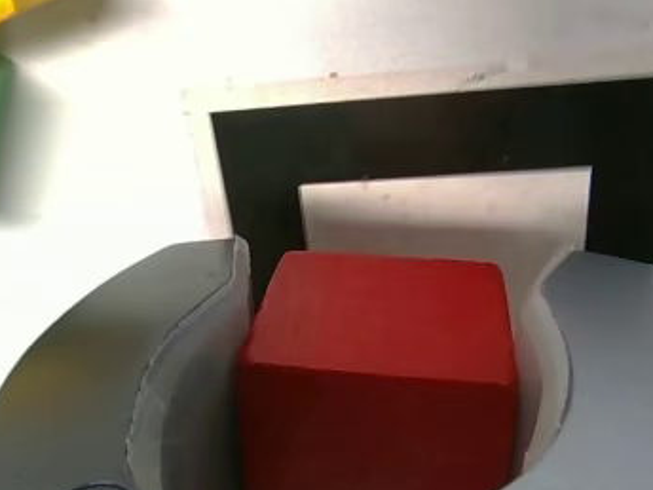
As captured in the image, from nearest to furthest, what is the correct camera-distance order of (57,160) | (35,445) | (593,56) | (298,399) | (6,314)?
1. (35,445)
2. (298,399)
3. (593,56)
4. (57,160)
5. (6,314)

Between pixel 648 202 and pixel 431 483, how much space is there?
0.085 meters

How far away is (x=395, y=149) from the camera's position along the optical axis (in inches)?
6.49

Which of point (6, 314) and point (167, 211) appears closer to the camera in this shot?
point (167, 211)

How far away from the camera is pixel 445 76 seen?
0.156 m

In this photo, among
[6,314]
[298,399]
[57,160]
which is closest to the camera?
[298,399]

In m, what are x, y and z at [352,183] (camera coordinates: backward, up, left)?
(-0.170, 0.014, -0.005)

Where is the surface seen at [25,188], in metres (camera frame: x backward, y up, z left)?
(-0.182, 0.014, 0.076)

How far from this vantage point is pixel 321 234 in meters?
0.177

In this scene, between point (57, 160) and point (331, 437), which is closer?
point (331, 437)

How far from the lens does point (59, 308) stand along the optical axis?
19.8cm

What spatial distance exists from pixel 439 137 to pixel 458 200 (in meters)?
0.015

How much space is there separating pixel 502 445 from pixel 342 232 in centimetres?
7.8

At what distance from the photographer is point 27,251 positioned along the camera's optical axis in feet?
0.625

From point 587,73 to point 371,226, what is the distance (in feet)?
0.177

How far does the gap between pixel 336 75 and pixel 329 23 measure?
0.034 ft

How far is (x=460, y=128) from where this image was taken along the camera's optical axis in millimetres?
161

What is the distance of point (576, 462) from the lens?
0.069m

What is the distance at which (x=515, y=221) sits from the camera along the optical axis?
0.553 ft

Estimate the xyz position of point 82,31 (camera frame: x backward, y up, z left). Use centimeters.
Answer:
(-16.1, 4.6, 5.3)

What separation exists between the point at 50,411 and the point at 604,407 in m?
0.060

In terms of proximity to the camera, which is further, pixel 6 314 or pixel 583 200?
pixel 6 314

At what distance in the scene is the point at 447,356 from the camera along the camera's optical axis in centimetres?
11.1
